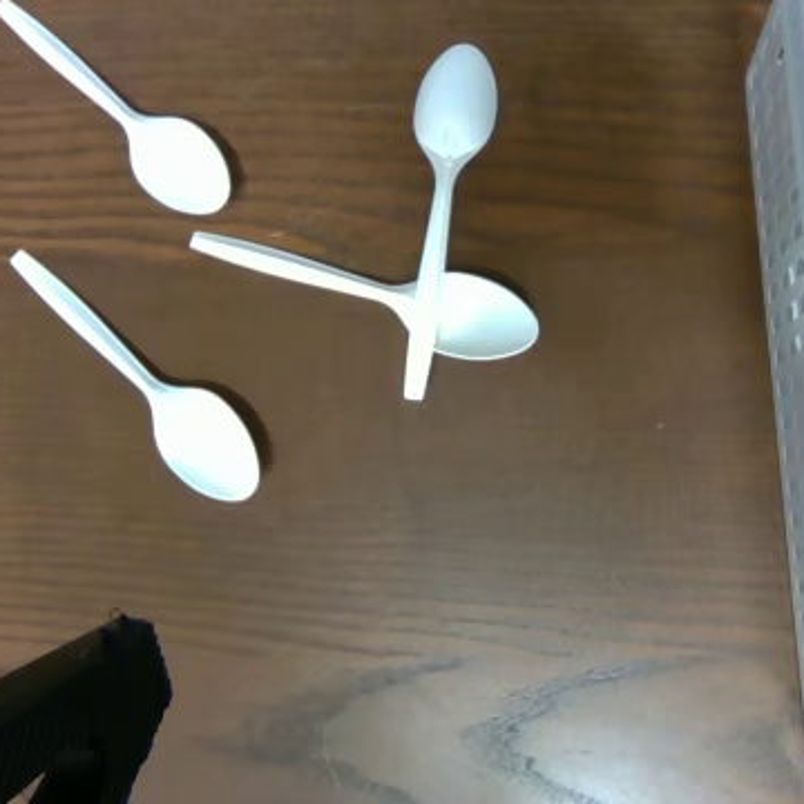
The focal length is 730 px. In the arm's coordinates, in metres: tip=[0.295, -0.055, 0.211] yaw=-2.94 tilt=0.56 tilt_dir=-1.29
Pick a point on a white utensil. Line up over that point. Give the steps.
White utensil: pixel (202, 434)
Spot straight below the gripper: (514, 533)
Offset right in the picture: about -0.138 m
Offset up in the picture: about 0.041 m
Picture right, in the arm's axes = (cos(yaw), sin(yaw)) = (cos(-2.94), sin(-2.94)) = (-0.980, -0.200)
Picture up, in the arm's axes = (-sin(yaw), cos(yaw)) = (0.200, -0.980)
Move = offset right * picture right + offset up * picture up = -0.138 * (-0.980, -0.200) + 0.041 * (0.200, -0.980) = (0.143, -0.013) m
Goal = tip + move = (0.295, -0.055) + (0.143, -0.013) = (0.438, -0.068) m
Distance to move = sqrt(0.143^2 + (-0.013)^2) = 0.144 m
Lined up to begin with (within 0.02 m)? 0.144 >= 0.02, so no
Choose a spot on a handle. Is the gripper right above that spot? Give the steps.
Handle: pixel (68, 304)
Spot straight below the gripper: (514, 533)
Offset right in the picture: about -0.209 m
Offset up in the picture: about 0.102 m
Picture right, in the arm's axes = (cos(yaw), sin(yaw)) = (cos(-2.94), sin(-2.94)) = (-0.980, -0.200)
Picture up, in the arm's axes = (-sin(yaw), cos(yaw)) = (0.200, -0.980)
Move = offset right * picture right + offset up * picture up = -0.209 * (-0.980, -0.200) + 0.102 * (0.200, -0.980) = (0.225, -0.058) m
Goal = tip + move = (0.295, -0.055) + (0.225, -0.058) = (0.520, -0.113) m
Distance to move = sqrt(0.225^2 + (-0.058)^2) = 0.232 m
Lined up (within 0.02 m)? 0.232 >= 0.02, so no
